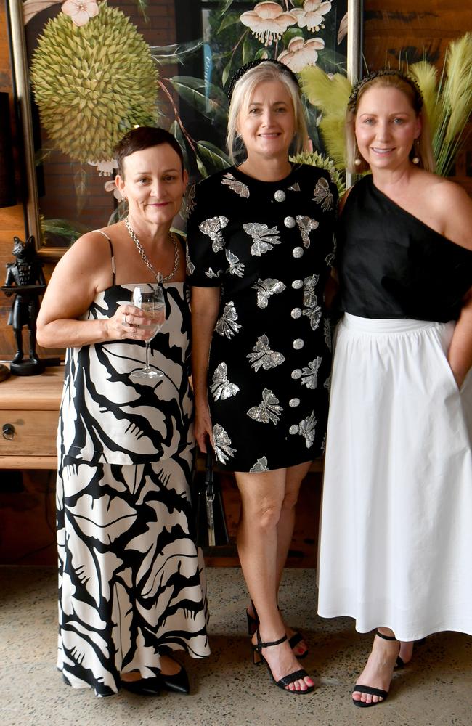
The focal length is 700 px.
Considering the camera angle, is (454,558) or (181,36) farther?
(181,36)

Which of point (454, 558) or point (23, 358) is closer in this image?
point (454, 558)

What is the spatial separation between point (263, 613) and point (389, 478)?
62 centimetres

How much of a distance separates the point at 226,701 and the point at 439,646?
0.80m

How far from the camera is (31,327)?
2.64m

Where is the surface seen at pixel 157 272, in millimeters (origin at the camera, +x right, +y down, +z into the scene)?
(-219, -251, 1938)

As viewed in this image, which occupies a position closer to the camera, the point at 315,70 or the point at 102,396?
the point at 102,396

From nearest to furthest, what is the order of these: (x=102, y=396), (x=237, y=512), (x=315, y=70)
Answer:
1. (x=102, y=396)
2. (x=315, y=70)
3. (x=237, y=512)

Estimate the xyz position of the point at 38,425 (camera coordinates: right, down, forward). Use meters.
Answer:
(-0.68, 0.21, 2.41)

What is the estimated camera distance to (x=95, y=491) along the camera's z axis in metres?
1.96

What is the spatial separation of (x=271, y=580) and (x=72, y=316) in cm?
105

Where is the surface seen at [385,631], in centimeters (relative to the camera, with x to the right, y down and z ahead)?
(47, 85, 220)

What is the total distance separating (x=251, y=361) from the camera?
1991mm

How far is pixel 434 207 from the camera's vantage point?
1.91 m

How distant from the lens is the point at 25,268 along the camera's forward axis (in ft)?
8.42

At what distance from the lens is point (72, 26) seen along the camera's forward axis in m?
2.52

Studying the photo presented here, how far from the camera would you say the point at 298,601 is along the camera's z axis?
274 cm

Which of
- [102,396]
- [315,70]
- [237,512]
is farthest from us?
[237,512]

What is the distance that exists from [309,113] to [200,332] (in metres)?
1.06

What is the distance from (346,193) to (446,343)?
555mm

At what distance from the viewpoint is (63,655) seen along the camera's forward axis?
2133mm

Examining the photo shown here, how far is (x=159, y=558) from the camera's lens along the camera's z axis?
208 centimetres

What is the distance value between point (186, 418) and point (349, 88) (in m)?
1.29
